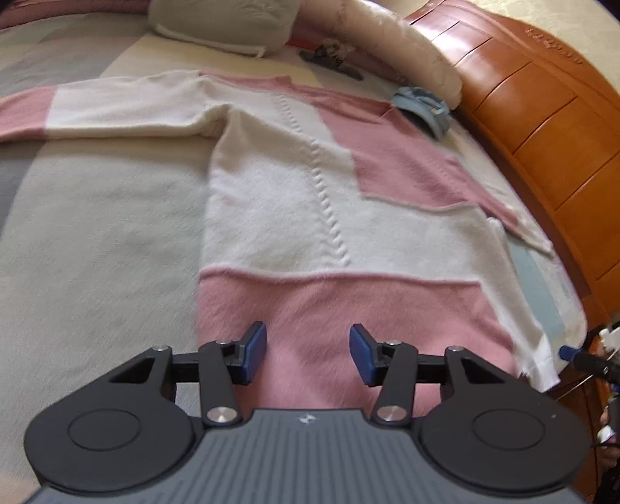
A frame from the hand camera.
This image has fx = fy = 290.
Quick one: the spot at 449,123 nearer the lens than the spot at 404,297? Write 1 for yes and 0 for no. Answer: 0
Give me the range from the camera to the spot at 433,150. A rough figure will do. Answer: Looks like 474 mm.
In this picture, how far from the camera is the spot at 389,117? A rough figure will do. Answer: About 460 mm.
